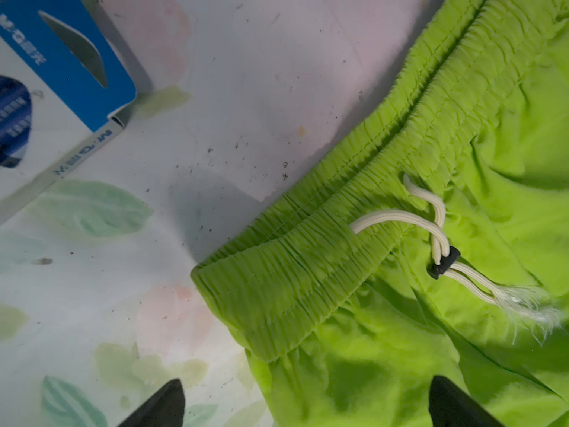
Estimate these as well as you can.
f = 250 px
Gripper should back off from the green fabric at (522, 118). Down or up in the image? -> Down.
is the drawstring at (520, 300) farther than 30 centimeters from the gripper fingertips, measured straight-line? -> Nope.
Holding the camera still, in which sideways direction must the green fabric at (522, 118) be moved to be centred in the image? -> Left.
